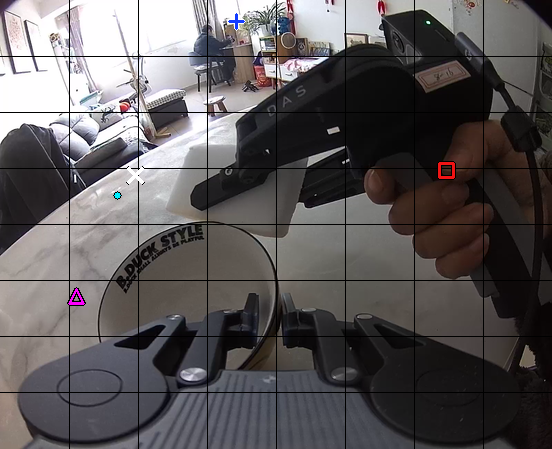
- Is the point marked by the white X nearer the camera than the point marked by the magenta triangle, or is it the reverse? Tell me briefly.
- It's the point marked by the magenta triangle.
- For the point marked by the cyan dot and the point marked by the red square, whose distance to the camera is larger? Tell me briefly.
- The point marked by the cyan dot is further away.
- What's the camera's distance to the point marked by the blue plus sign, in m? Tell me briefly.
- Close to 3.152 m.
